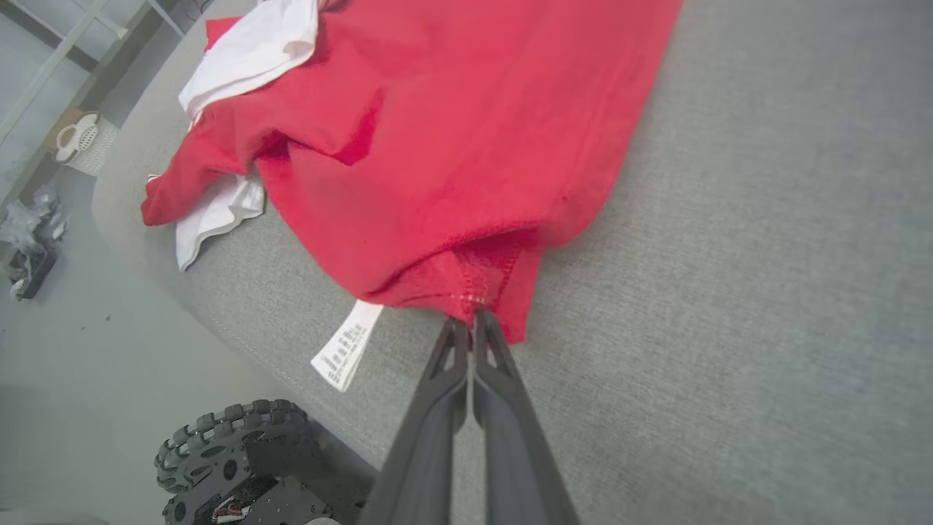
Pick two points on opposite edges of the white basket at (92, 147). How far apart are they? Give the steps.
True size ≈ 20.4 cm
Edges: (80, 171), (107, 121)
Apparent size = √((107 - 80)² + (171 - 121)²) = 57 px
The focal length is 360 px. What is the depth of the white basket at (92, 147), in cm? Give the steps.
Depth = focal length × true size / apparent size = 360 × 20.4 / 57 = 128.8 cm
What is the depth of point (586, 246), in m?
0.16
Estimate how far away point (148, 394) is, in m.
0.88
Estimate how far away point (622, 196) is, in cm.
15.6
